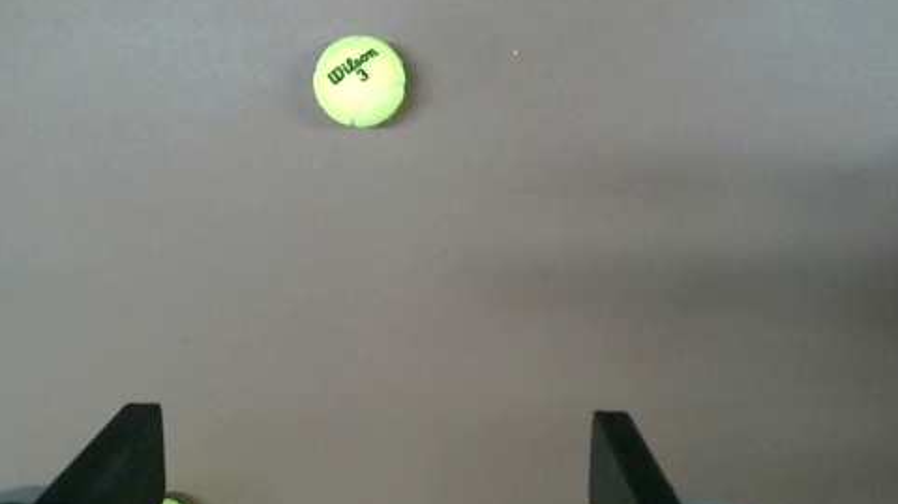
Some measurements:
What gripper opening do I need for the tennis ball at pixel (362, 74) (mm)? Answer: ~66 millimeters
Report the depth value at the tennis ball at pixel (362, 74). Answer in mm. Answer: ~522 millimeters
